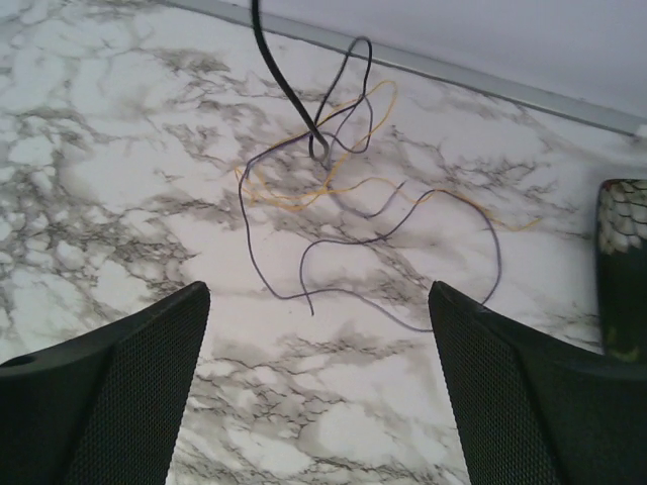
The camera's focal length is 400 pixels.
**Question:** At what distance from the camera does point (34, 122) appear?
**Answer:** ~46.4 centimeters

**Question:** Using depth, how far is point (288, 78) from point (261, 258)?
**Answer:** ~21.2 centimeters

**Question:** Which one is less deep in the scene, point (343, 413) or point (15, 251)?
**Answer:** Point (343, 413)

**Question:** How much is the distance from point (15, 251) to point (343, 413)?
**Answer:** ~37.8 centimeters

**Question:** What distance separates point (288, 78) from the camera?
**Answer:** ~44.8 centimeters

**Question:** Could you work out the distance between point (34, 122) and point (582, 343)?
**Answer:** ~62.2 centimeters

